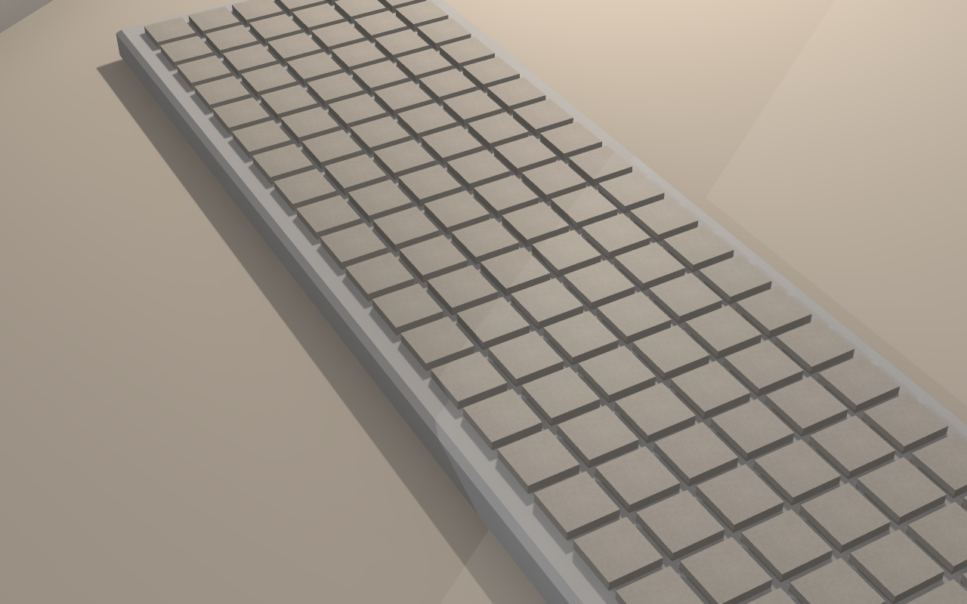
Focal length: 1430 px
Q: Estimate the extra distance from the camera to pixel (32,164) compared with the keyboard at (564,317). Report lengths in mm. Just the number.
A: 98
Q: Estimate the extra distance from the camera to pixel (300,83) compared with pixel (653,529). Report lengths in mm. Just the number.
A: 187
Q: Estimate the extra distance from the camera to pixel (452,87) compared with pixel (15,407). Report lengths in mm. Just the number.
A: 115
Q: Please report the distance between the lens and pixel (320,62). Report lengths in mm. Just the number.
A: 557
